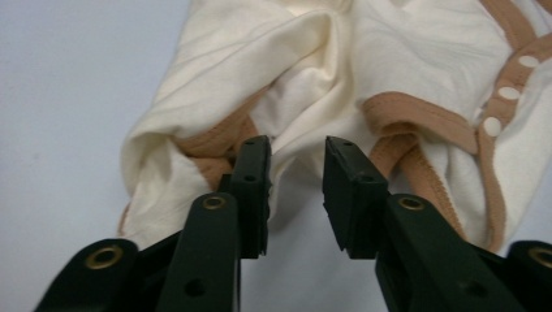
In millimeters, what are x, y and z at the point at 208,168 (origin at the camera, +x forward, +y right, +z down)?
(103, -24, 5)

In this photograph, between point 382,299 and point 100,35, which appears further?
point 100,35

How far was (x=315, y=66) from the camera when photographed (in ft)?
0.442

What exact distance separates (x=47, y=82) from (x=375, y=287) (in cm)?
20.5

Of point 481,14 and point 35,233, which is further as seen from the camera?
point 481,14

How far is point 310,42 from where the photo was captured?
13.5cm

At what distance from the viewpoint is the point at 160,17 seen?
18.8cm

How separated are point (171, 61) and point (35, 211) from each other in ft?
0.334

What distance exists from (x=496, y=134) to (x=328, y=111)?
69mm

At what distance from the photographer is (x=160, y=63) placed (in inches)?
6.62

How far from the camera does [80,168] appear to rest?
13.6 centimetres

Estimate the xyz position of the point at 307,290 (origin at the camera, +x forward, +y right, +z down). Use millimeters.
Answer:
(108, 13, 52)

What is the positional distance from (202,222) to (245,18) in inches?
5.57

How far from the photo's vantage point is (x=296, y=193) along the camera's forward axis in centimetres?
11.0

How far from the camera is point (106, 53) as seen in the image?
0.174 metres

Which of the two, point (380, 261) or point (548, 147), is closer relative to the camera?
point (380, 261)

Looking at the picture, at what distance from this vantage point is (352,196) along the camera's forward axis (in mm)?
73
